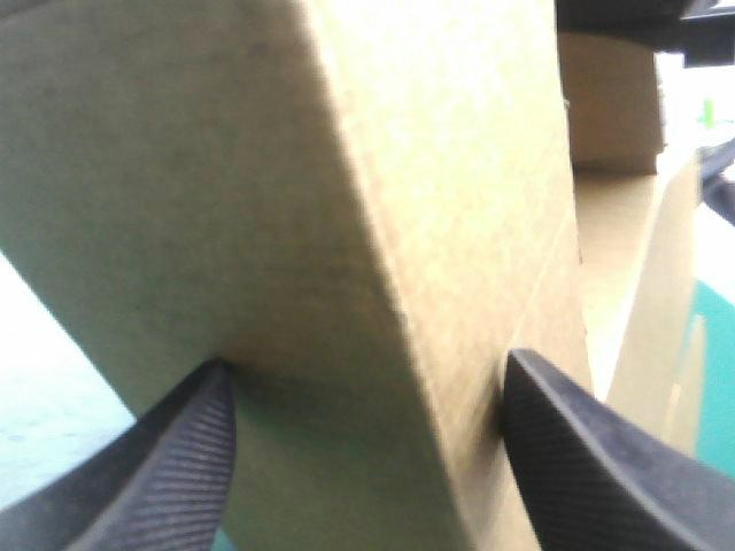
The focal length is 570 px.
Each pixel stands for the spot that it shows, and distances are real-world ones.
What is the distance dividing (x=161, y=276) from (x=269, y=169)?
1.66 inches

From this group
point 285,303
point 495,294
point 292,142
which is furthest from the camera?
point 495,294

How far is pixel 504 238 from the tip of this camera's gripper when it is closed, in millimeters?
46

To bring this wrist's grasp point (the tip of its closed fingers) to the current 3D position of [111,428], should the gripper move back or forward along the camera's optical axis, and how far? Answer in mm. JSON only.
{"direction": "forward", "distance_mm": 233}

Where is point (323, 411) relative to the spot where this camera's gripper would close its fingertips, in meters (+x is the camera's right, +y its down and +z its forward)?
(-0.009, 0.001, -0.007)

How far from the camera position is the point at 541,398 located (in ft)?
0.32

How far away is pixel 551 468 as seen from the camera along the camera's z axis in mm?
95

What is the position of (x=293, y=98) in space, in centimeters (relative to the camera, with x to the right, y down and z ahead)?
(-0.9, -2.0, 7.4)

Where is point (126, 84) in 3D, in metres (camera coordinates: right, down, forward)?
(-0.036, -0.025, 0.087)

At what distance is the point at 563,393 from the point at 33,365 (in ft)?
1.19

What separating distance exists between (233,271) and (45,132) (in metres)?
0.04

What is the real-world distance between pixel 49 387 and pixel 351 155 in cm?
35.5

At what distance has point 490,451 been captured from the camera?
0.12 meters

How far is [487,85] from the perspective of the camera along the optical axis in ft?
0.38

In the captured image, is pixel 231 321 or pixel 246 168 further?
pixel 231 321

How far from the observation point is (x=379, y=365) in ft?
0.32

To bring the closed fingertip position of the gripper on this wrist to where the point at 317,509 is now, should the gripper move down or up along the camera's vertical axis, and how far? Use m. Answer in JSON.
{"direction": "down", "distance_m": 0.033}

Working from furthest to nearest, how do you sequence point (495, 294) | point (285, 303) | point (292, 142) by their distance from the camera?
1. point (495, 294)
2. point (285, 303)
3. point (292, 142)

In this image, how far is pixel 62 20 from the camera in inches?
3.39

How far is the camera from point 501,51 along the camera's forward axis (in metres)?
0.12

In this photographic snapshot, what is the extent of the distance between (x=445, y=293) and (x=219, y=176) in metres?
0.04

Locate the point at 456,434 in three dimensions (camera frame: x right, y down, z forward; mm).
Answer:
(17, 35, 106)

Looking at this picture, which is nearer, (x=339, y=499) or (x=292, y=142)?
(x=292, y=142)

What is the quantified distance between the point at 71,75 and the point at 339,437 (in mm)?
82

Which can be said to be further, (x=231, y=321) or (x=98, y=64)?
(x=231, y=321)

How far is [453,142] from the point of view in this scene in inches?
4.04

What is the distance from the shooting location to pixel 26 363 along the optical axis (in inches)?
14.17
